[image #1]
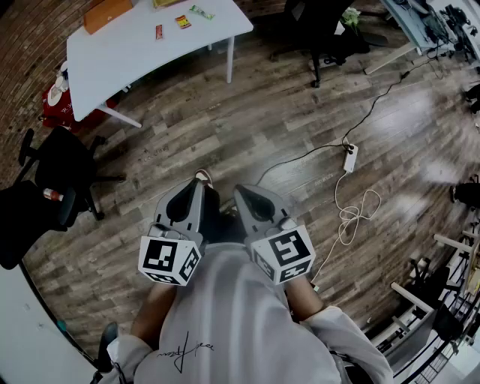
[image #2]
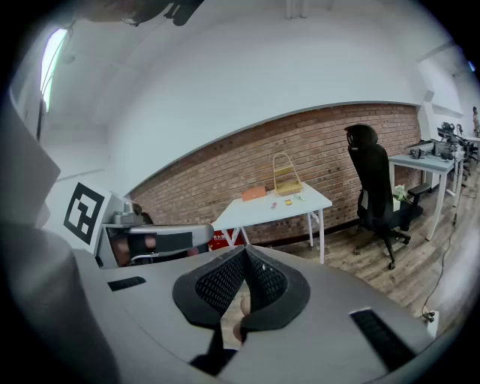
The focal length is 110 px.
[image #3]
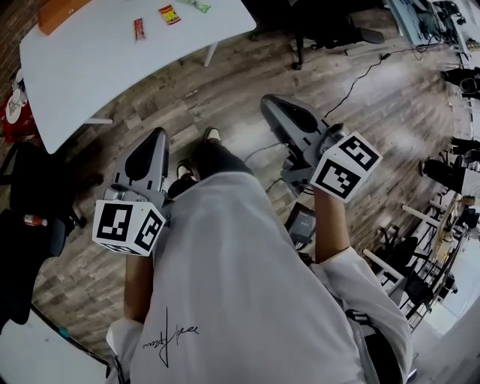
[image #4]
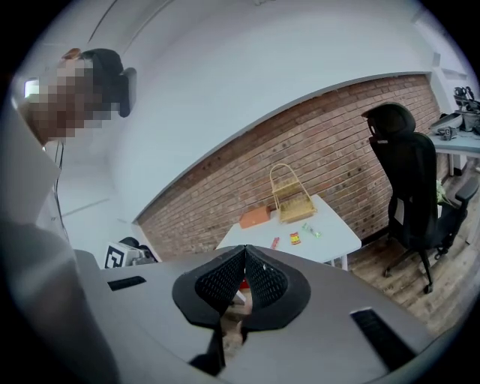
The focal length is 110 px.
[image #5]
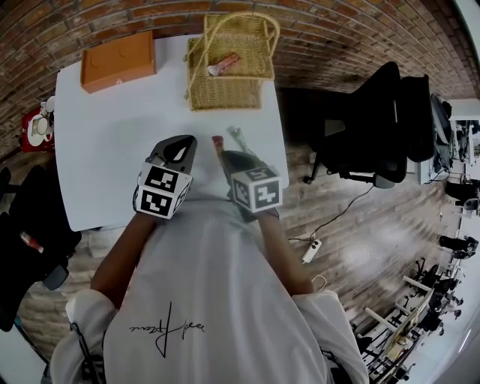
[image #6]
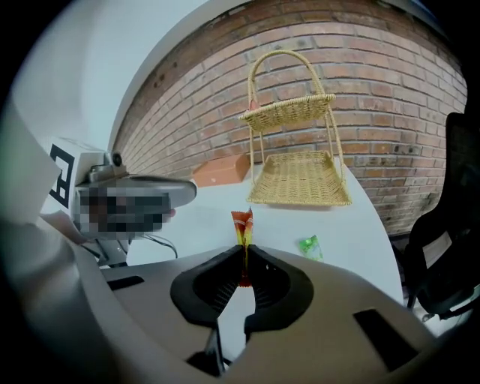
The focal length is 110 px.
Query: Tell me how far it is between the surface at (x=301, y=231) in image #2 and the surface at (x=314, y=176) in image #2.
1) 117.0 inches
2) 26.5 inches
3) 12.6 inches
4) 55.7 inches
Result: 2) 26.5 inches
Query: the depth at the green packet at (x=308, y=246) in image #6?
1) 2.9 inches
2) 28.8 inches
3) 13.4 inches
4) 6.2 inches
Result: 4) 6.2 inches
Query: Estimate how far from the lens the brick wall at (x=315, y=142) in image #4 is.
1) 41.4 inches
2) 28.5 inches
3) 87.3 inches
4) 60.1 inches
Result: 2) 28.5 inches
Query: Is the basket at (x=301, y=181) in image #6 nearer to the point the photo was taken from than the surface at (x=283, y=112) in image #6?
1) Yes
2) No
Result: 2) No
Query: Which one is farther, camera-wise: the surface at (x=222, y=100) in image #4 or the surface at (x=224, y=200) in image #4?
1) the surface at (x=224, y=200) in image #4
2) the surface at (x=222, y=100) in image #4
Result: 1) the surface at (x=224, y=200) in image #4
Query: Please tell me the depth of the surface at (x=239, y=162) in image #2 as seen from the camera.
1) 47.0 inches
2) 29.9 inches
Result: 1) 47.0 inches
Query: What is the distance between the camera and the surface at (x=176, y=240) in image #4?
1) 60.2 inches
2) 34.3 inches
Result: 1) 60.2 inches
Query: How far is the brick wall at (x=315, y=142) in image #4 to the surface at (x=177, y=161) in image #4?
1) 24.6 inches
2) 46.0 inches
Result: 2) 46.0 inches
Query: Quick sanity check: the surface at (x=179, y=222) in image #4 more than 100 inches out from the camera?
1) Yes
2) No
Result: 2) No
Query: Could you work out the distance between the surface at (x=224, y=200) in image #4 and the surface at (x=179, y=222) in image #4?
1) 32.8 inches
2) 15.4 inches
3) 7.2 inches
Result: 1) 32.8 inches
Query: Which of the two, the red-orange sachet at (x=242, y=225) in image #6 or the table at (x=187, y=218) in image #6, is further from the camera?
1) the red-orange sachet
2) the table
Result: 2) the table
